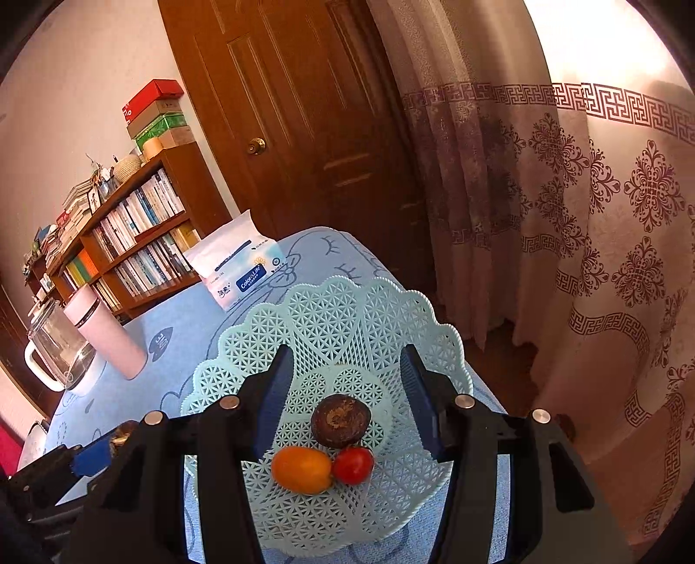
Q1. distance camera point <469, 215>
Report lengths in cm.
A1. 66 centimetres.

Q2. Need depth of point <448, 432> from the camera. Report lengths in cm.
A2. It's about 7 centimetres away.

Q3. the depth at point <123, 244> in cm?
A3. Its depth is about 100 centimetres.

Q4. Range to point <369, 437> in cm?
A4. It's 17 centimetres away.

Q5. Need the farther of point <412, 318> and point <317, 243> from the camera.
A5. Point <317, 243>.

